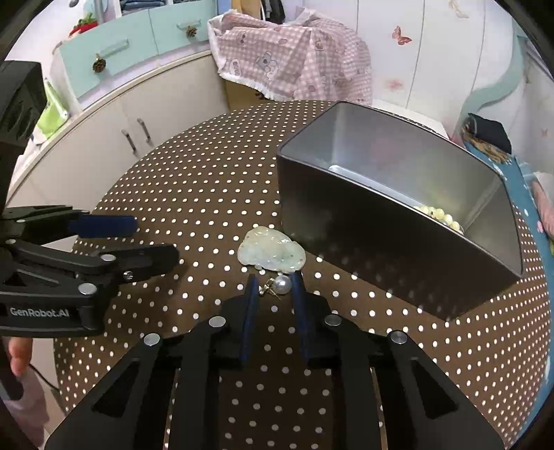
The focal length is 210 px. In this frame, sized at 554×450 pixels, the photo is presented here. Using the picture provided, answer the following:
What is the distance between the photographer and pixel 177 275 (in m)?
0.138

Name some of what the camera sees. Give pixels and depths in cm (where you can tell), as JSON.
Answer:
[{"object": "bead bracelet", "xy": [440, 215]}, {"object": "pearl earring", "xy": [281, 285], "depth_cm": 12.1}, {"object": "metal box", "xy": [398, 222], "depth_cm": 7.8}, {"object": "pale jade pendant", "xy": [272, 250], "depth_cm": 13.4}, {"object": "dotted table", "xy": [194, 194], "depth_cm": 18.4}]

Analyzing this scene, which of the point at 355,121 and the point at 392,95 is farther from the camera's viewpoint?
the point at 392,95

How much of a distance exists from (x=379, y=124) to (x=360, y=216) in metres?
0.093

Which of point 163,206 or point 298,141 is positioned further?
point 163,206

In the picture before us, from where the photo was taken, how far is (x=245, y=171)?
197mm

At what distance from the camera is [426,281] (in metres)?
0.090

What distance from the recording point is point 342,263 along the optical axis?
12.8cm

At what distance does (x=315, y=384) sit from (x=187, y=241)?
131 mm

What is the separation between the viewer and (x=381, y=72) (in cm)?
94.8

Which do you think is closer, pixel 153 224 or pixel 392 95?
pixel 153 224

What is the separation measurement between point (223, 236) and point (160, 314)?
2.85 inches

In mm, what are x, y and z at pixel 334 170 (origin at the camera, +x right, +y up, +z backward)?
(56, 54, -185)

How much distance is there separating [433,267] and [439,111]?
59.99 inches

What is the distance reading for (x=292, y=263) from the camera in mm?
128

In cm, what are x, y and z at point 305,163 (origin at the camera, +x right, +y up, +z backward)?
(1.4, 2.9, -8.9)

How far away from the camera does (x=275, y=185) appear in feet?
0.598

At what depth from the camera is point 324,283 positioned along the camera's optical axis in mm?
128
